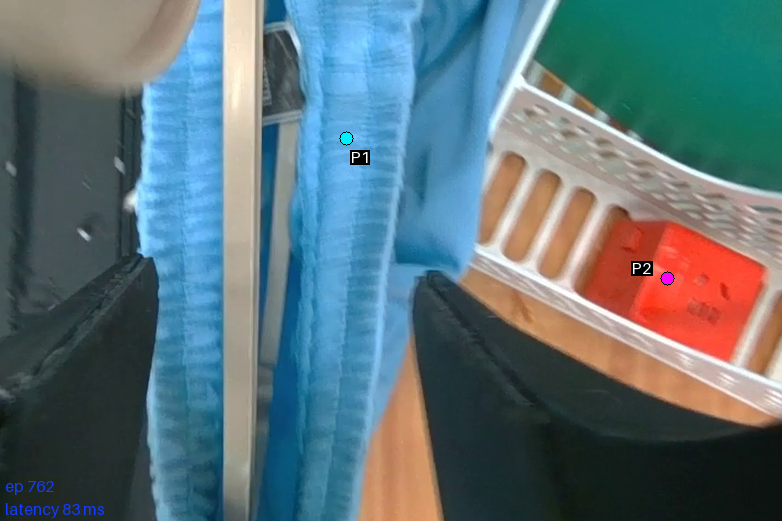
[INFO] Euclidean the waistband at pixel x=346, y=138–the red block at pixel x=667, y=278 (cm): 26.6
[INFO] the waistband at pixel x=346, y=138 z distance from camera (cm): 17.2
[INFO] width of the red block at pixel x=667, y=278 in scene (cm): 5.5
